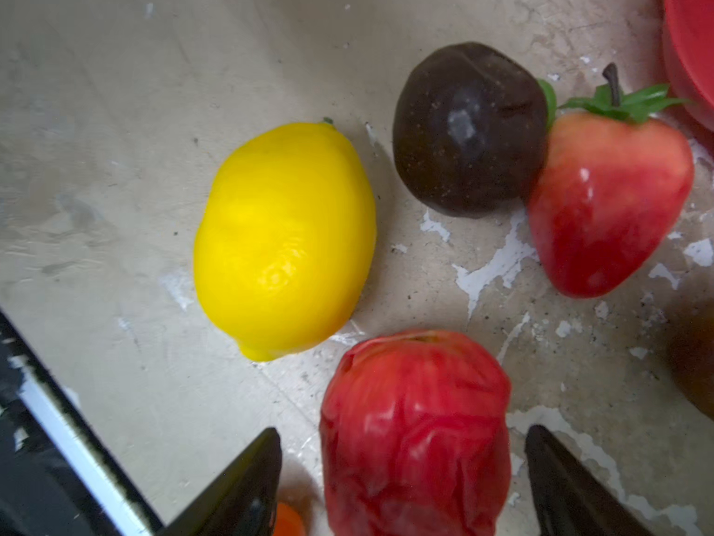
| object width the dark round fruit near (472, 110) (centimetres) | 6 |
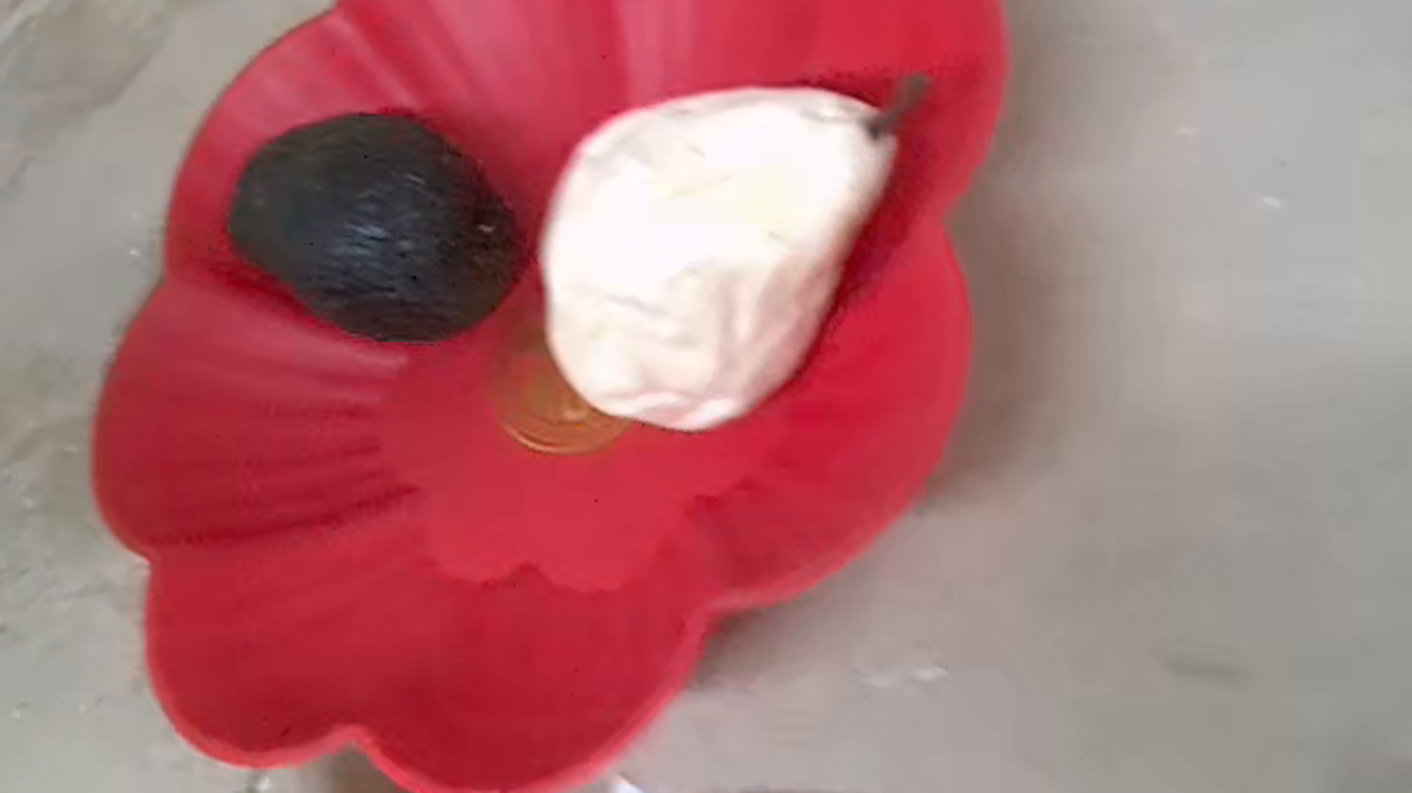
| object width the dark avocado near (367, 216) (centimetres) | 7 |
